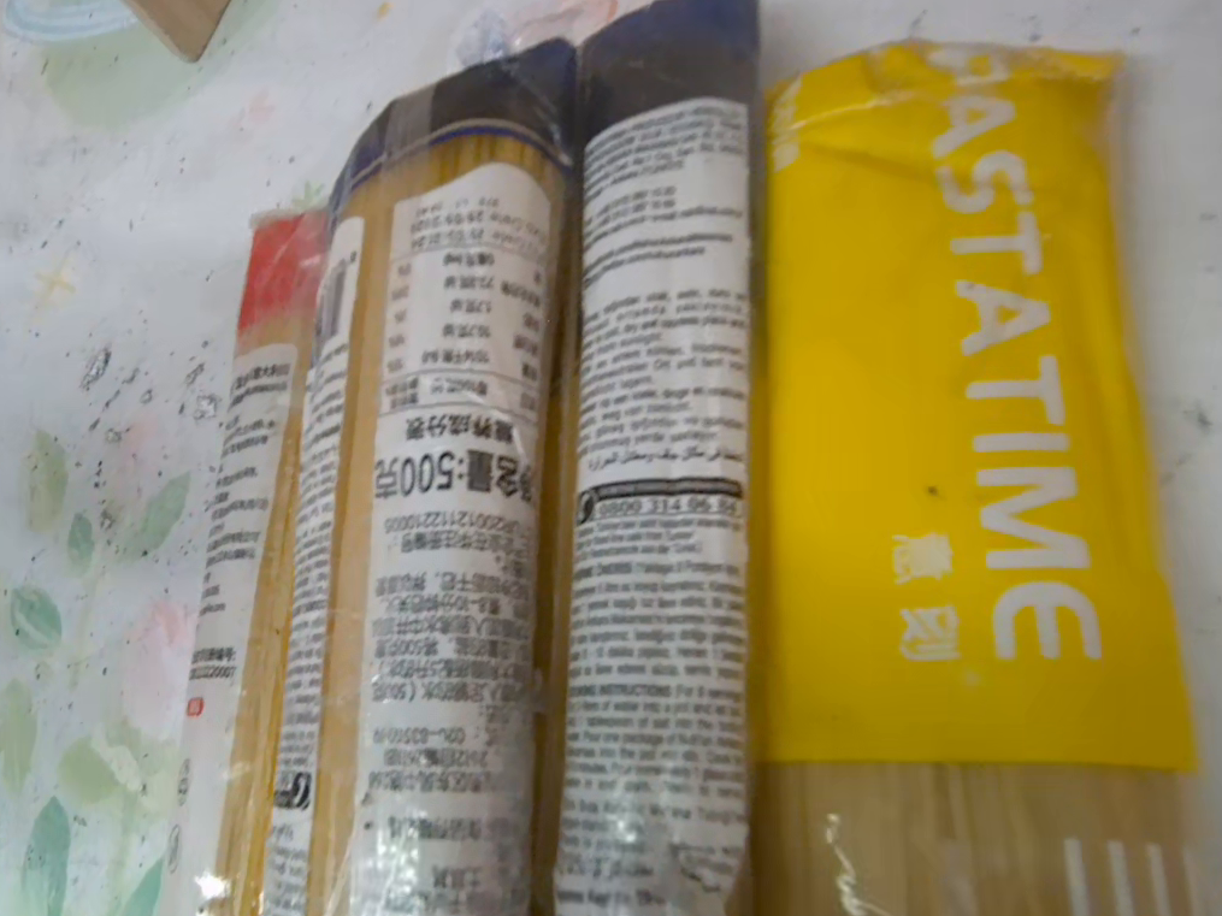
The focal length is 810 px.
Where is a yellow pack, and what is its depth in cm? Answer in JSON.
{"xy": [961, 592], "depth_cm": 14.0}
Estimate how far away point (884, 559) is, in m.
0.148
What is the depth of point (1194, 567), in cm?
15.3
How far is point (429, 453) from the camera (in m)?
0.162
